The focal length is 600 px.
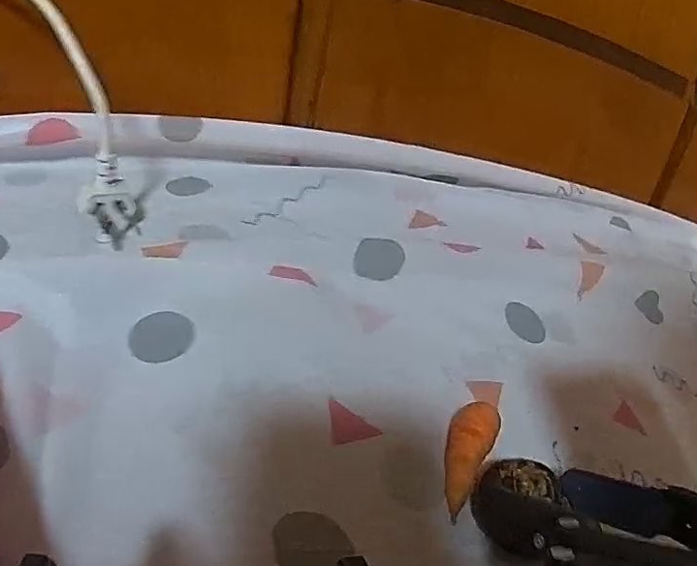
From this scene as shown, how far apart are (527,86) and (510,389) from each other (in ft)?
0.919

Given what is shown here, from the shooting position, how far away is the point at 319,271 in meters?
0.325

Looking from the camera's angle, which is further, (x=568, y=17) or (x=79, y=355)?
(x=568, y=17)

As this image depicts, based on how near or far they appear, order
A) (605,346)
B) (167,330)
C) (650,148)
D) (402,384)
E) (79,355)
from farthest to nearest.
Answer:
1. (650,148)
2. (605,346)
3. (402,384)
4. (167,330)
5. (79,355)

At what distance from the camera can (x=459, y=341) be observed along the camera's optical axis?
1.048ft

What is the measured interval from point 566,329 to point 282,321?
0.631ft

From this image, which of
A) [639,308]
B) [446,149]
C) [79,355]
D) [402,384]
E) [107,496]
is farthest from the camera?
[446,149]

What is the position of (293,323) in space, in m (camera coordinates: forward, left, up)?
(0.285, 0.027, -0.019)

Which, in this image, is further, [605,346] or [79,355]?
[605,346]

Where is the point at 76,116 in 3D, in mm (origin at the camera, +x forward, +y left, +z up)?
(369, 177, 122)

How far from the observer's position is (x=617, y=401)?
0.326 metres

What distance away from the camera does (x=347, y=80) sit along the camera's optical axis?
432mm

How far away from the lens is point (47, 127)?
36.0cm

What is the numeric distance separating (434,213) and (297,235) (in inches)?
4.84

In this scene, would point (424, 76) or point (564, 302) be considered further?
point (424, 76)

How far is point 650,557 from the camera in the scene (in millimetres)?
138

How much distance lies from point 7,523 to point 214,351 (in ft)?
0.383

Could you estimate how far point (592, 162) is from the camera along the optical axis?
20.50 inches

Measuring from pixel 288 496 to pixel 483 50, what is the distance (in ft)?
1.228

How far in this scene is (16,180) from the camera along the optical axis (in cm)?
34.8

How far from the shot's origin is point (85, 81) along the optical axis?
278 mm

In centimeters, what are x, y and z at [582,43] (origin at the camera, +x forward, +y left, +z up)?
(45.1, -20.6, 20.6)

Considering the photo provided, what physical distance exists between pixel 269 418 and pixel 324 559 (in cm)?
6.6
